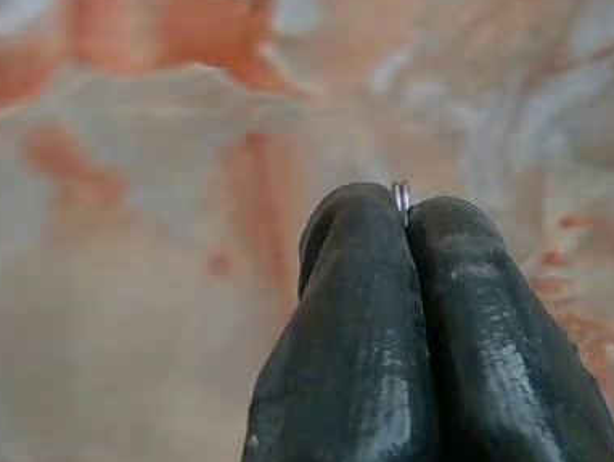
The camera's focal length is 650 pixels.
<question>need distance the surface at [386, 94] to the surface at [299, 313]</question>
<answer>8 inches</answer>
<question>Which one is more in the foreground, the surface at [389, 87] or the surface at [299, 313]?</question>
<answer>the surface at [299, 313]</answer>
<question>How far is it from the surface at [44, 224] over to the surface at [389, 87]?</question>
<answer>5 inches</answer>
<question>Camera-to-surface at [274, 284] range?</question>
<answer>11 inches</answer>
